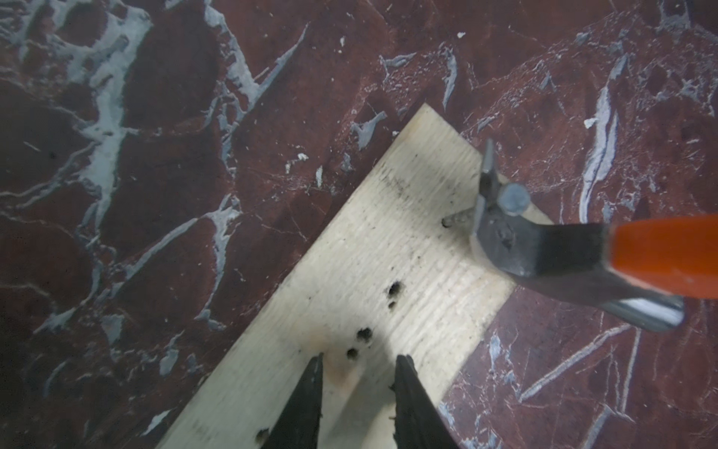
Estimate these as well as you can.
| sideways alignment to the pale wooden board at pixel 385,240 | 0.4 inches to the right |
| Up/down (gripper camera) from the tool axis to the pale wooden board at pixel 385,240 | up |
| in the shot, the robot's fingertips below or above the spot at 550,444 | above |
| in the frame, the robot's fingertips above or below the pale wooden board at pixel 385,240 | below |
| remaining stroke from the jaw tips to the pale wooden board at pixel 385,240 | 1.2 inches |
